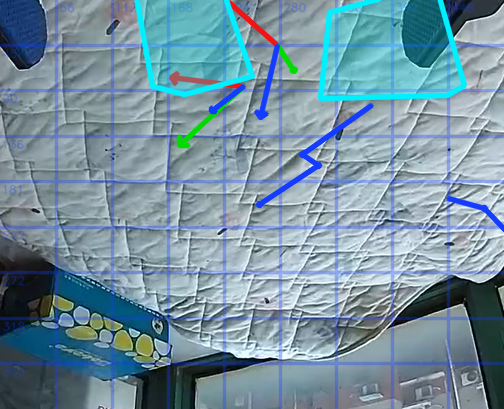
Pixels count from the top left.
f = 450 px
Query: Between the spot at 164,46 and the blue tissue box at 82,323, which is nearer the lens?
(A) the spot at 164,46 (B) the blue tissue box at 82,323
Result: (A)
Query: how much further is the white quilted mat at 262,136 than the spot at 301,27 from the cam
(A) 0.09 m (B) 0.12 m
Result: (A)
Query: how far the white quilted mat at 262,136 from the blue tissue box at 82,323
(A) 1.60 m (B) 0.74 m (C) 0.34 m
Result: (C)
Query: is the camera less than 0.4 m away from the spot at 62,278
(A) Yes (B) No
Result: (B)
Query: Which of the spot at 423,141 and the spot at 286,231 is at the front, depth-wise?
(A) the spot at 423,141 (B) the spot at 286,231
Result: (A)
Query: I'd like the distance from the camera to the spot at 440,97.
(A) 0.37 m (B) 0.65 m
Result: (A)
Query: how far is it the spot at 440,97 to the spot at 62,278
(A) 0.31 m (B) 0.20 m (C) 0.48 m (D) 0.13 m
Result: (C)
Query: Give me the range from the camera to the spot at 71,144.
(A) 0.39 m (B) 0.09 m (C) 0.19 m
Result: (A)
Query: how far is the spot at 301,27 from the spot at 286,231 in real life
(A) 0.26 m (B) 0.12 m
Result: (A)
